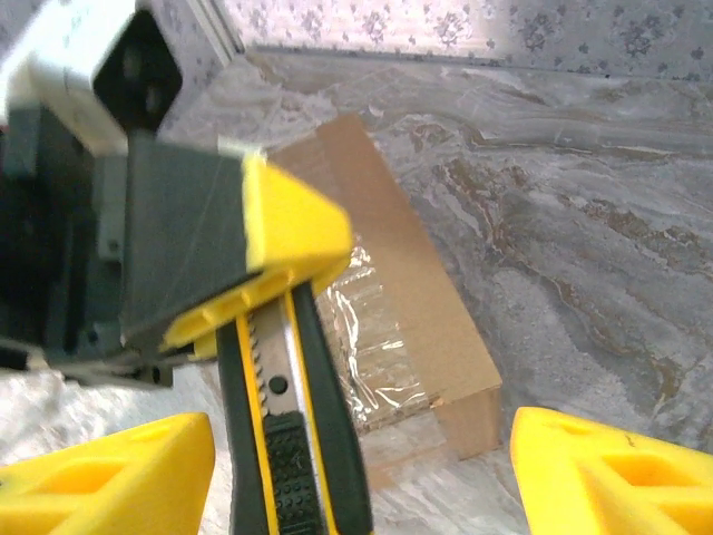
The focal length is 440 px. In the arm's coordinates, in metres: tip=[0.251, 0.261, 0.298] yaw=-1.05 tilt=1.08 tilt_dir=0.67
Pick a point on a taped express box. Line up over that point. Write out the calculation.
Taped express box: pixel (418, 290)
Going straight down, the gripper lands at: (464, 532)
Offset right in the image ≈ 0.003 m
Offset up in the image ≈ 0.104 m
Image right, in the arm's axes = (cos(yaw), sin(yaw)) = (cos(-1.05), sin(-1.05)) = (0.498, -0.867)
Image up, in the arm's axes = (-sin(yaw), cos(yaw)) = (0.867, 0.498)
Move = offset right * image right + offset up * image up = 0.003 * (0.498, -0.867) + 0.104 * (0.867, 0.498) = (0.092, 0.049) m
Goal = tip + move = (0.251, 0.261) + (0.092, 0.049) = (0.343, 0.310) m
Distance to move = sqrt(0.092^2 + 0.049^2) = 0.104 m
Already lined up (within 0.02 m)? 0.104 >= 0.02, so no
